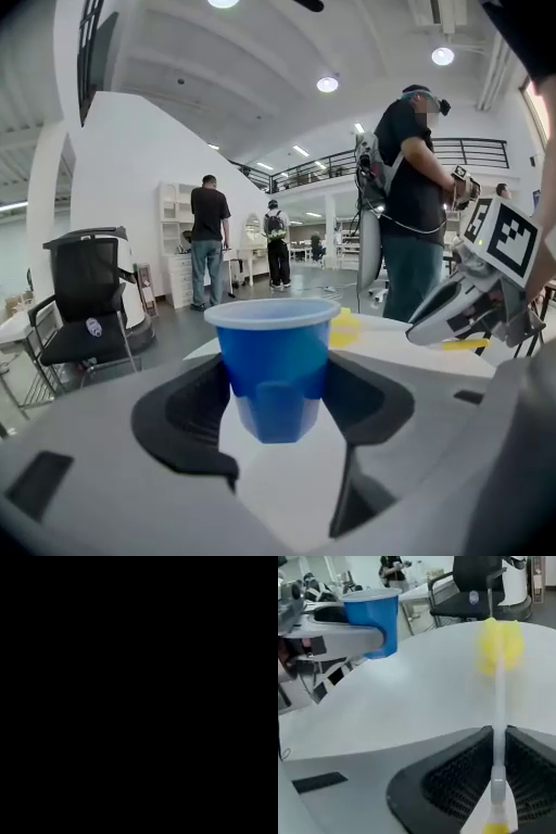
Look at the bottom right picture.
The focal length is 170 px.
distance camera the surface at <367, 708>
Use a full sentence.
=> The depth of the surface at <367, 708> is 30.2 cm.
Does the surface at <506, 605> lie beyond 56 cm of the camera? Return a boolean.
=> True
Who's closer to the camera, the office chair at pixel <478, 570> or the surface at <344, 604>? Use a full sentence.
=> Between the office chair at pixel <478, 570> and the surface at <344, 604>, the lens is nearest to the surface at <344, 604>.
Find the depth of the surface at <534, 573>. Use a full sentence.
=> In this image, the depth of the surface at <534, 573> is roughly 133.4 cm.
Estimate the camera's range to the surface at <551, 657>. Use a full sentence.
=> Along the camera's viewing axis, the surface at <551, 657> is 19.2 cm out.
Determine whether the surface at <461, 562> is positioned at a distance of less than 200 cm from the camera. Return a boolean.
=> True
